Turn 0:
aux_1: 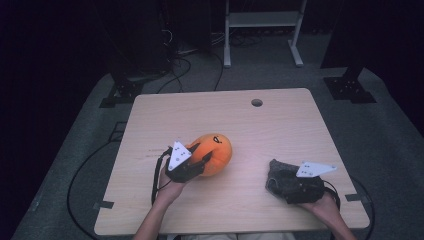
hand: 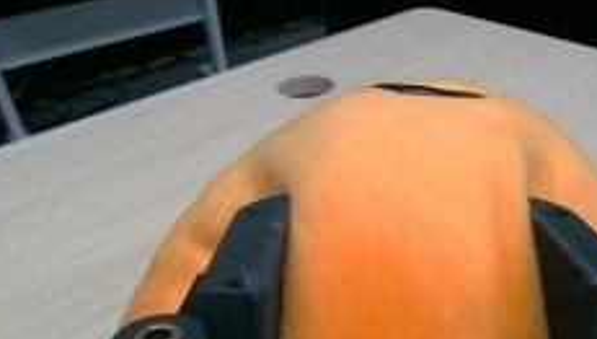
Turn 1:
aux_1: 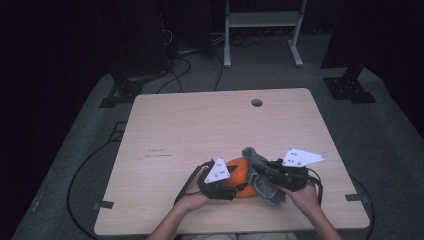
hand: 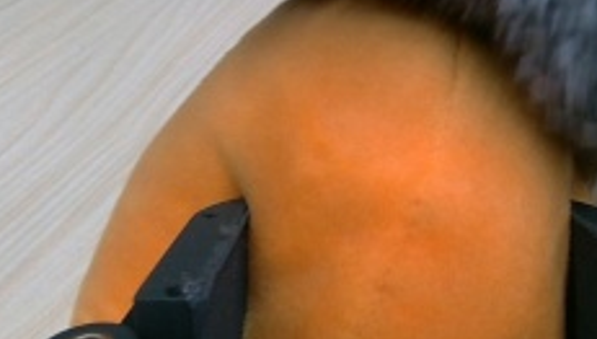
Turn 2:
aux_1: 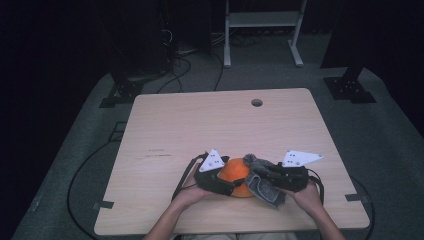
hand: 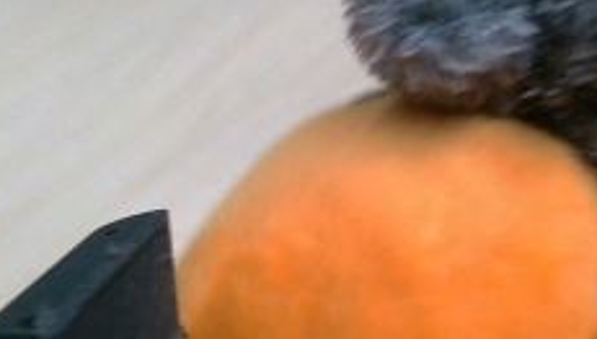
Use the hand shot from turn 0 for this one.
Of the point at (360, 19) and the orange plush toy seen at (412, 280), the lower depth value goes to the orange plush toy seen at (412, 280).
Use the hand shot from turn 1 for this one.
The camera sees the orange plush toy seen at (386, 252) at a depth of 7.2 centimeters.
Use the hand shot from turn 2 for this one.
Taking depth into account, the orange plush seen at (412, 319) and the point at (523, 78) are 5.1 centimeters apart.
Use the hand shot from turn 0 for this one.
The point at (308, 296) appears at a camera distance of 8.7 centimeters.
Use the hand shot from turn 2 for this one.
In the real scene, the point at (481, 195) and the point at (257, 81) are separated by 22.4 centimeters, point to point.
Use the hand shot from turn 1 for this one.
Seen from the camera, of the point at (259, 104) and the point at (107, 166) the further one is the point at (107, 166).
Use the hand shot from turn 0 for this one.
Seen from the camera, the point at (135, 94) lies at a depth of 226.7 centimeters.
